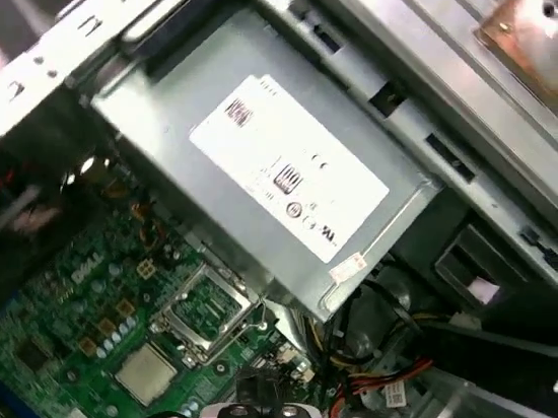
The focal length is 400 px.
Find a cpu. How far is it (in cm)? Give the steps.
Pixel: (147, 373)
Endpoints: (129, 391), (165, 355)
Size in the image = sqrt((165 - 129)^2 + (391 - 355)^2) = 51 px
True size ≈ 3.6 cm
Distance = focal length * true size / size in the image = 400 * 3.6 / 51 = 28.2 cm
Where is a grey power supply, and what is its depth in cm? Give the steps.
Pixel: (264, 170)
Endpoints: (172, 69), (375, 262)
Size in the image = sqrt((375 - 172)^2 + (262 - 69)^2) = 280 px
True size ≈ 11.7 cm
Distance = focal length * true size / size in the image = 400 * 11.7 / 280 = 16.7 cm
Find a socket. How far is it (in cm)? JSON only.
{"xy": [204, 315], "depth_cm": 29.8}
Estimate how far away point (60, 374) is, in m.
0.282
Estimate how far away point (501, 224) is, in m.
0.167
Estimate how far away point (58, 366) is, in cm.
28.2
